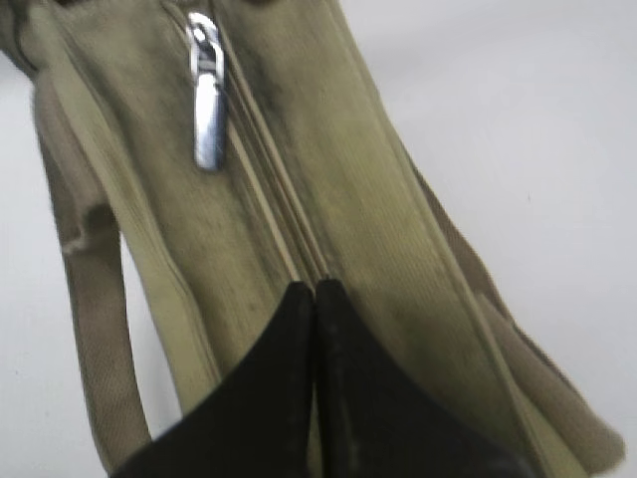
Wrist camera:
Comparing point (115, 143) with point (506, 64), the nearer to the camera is point (115, 143).
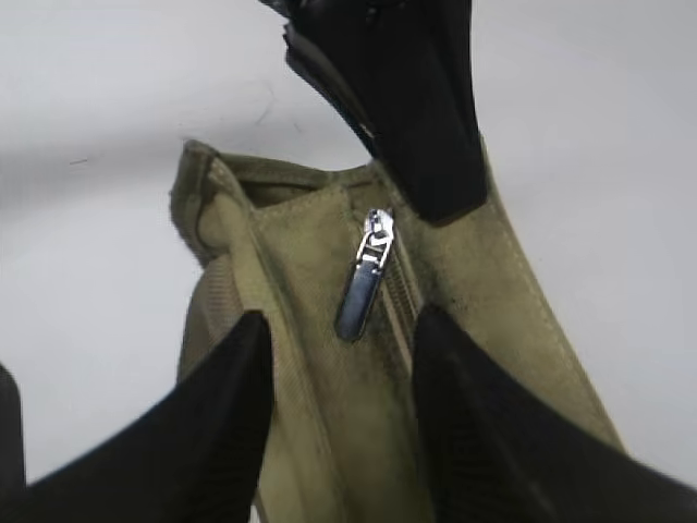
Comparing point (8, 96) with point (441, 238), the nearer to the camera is point (441, 238).
